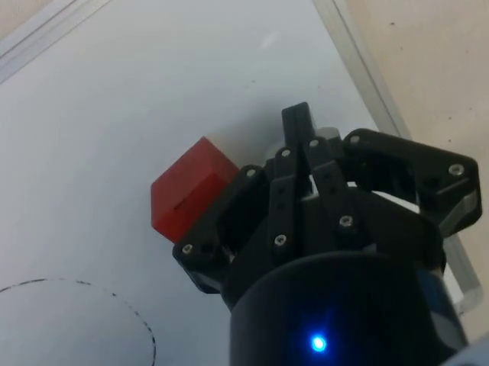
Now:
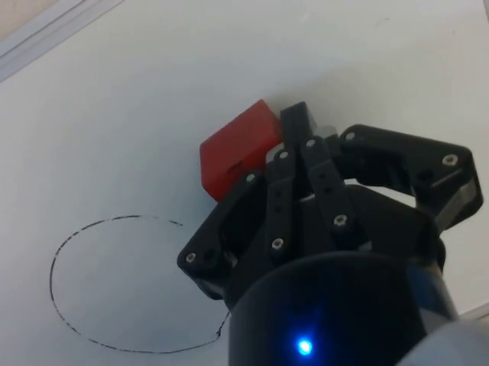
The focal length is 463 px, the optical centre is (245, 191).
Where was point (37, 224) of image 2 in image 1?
out of view
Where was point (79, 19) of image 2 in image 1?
out of view
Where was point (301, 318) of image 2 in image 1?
on the gripper
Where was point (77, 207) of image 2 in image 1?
out of view
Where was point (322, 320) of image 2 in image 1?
on the gripper
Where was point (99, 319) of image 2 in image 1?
out of view
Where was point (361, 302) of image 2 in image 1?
on the gripper
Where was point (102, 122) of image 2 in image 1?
out of view
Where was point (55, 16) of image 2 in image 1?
out of view
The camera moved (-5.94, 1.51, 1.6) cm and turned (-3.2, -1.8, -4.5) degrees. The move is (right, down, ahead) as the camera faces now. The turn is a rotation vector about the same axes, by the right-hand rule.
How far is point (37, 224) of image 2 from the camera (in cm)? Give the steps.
Same point in image 1: out of view, so can't triangulate
Depth by eye ≈ 31.0 cm
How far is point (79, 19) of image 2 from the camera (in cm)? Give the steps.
Same point in image 1: out of view, so can't triangulate
Depth by eye ≈ 24.4 cm
